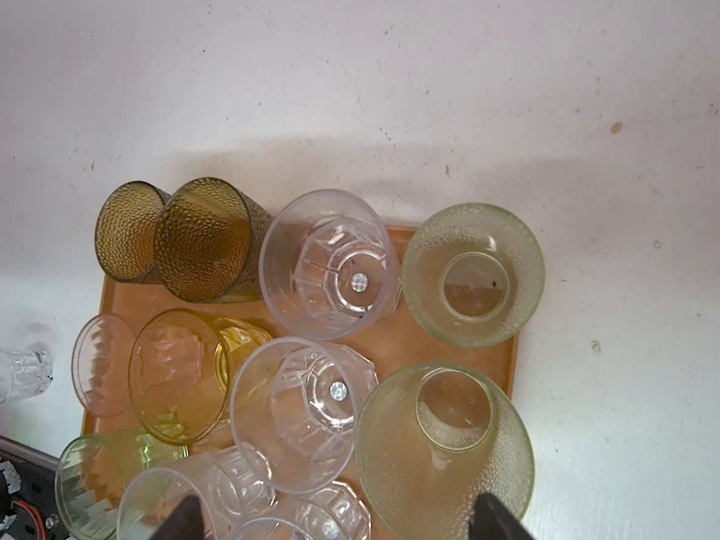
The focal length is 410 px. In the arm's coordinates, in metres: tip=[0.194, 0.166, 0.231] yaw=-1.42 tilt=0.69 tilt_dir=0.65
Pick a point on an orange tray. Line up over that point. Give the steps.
Orange tray: pixel (133, 299)
Spot straight below the gripper: (439, 396)
Error right in the picture: about -0.291 m
Error up in the picture: about 0.078 m
Picture right, in the arm's axes = (cos(yaw), sin(yaw)) = (cos(-1.42), sin(-1.42)) = (0.150, -0.989)
Picture up, in the arm's axes = (-sin(yaw), cos(yaw)) = (0.989, 0.150)
Move = error right * picture right + error up * picture up = -0.291 * (0.150, -0.989) + 0.078 * (0.989, 0.150) = (0.033, 0.299) m
Target = tip + move = (0.194, 0.166) + (0.033, 0.299) = (0.227, 0.465) m
Distance to move = sqrt(0.033^2 + 0.299^2) = 0.301 m
Already lined up (within 0.02 m)? 0.301 >= 0.02, so no
